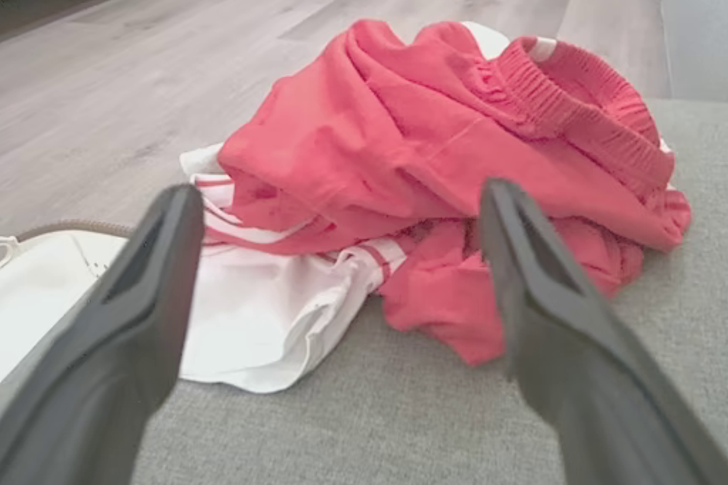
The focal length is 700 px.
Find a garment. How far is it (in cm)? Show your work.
Pixel: (371, 145)
Endpoints: (390, 323), (523, 38)
Span in pixels = √((523 - 390)² + (323 - 38)²) = 315 px
Physical span ≈ 13.7 cm
Distance from the camera = focal length · physical span / span in pixels = 700 · 13.7 / 315 = 30.4 cm
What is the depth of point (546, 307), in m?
0.08
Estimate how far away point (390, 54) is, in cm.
31.3
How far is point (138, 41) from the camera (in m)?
1.99
